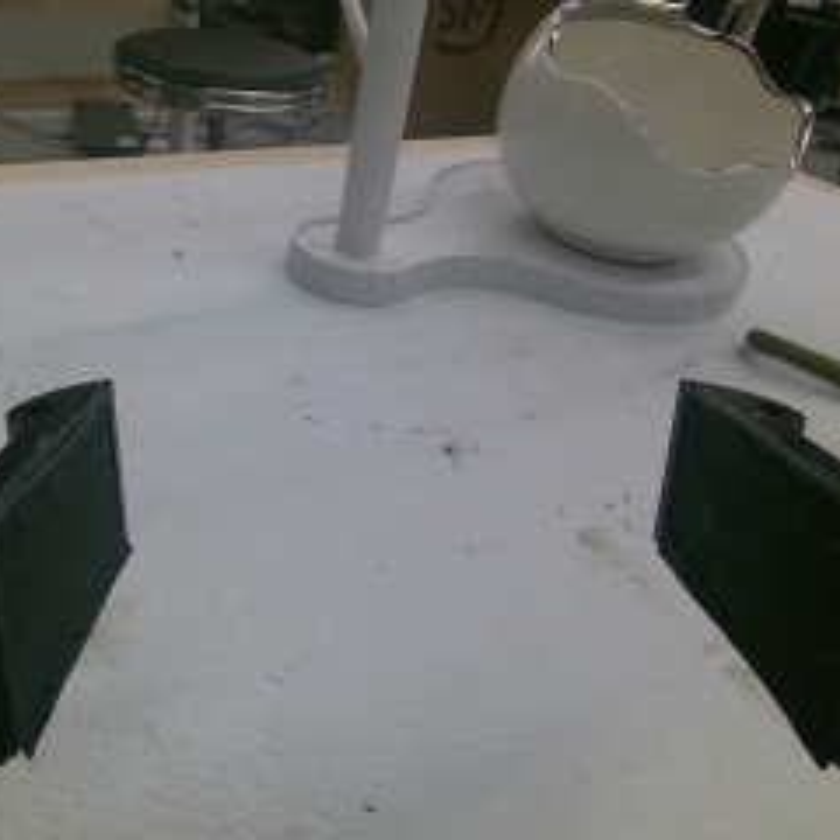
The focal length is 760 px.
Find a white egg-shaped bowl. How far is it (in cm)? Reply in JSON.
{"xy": [673, 176], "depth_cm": 31.2}
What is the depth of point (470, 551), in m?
0.216
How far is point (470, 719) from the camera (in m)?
0.173
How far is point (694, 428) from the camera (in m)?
0.099
